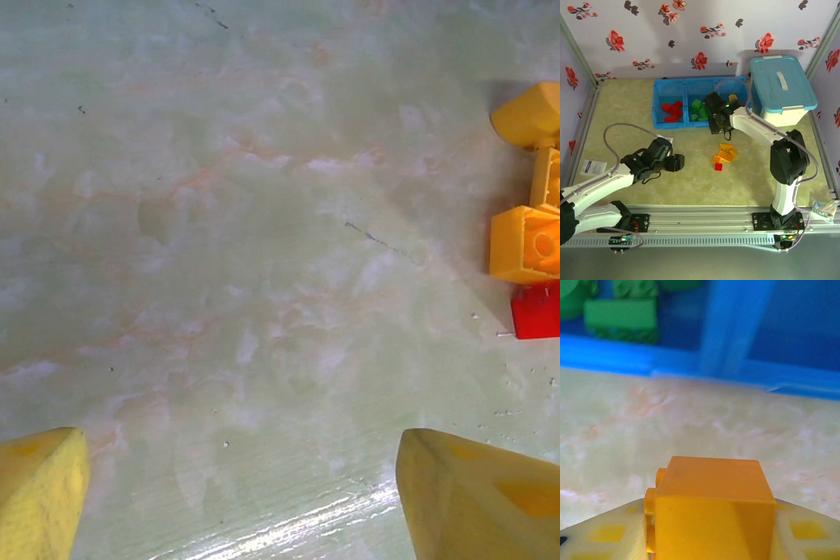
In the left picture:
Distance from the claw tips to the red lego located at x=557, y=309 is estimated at 18.2 cm.
